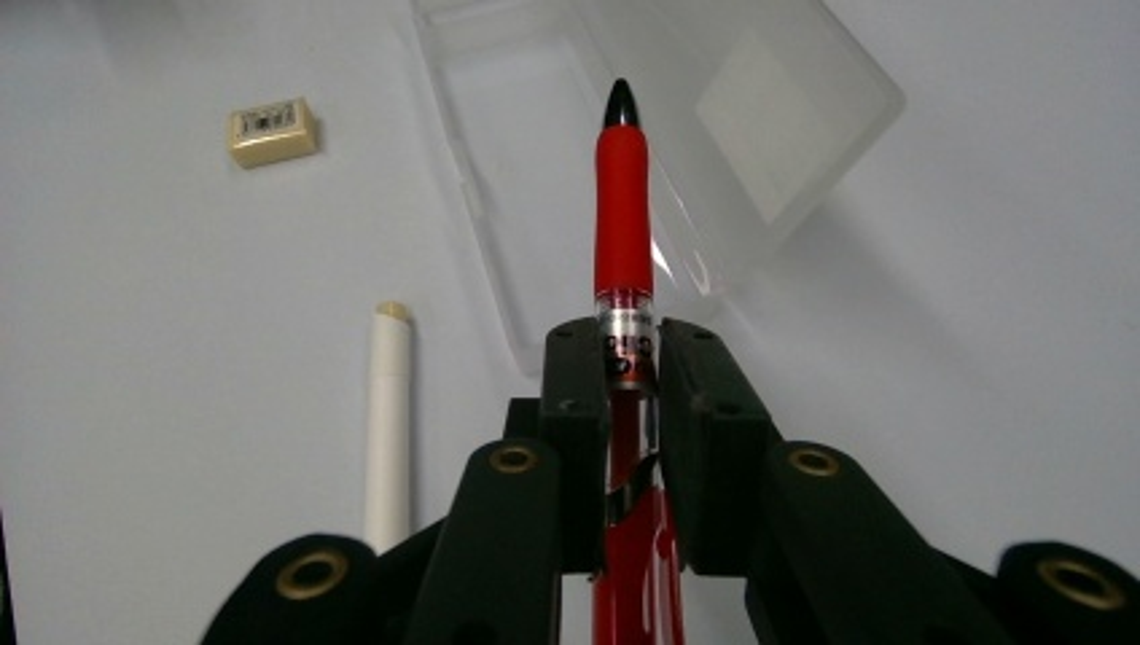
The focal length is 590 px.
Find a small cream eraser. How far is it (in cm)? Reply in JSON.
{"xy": [270, 127], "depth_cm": 24.0}
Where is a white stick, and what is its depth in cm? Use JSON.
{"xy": [391, 372], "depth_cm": 19.0}
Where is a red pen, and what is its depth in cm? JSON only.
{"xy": [635, 584], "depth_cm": 8.1}
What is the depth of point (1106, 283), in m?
0.200
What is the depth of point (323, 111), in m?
0.262
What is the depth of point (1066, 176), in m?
0.223
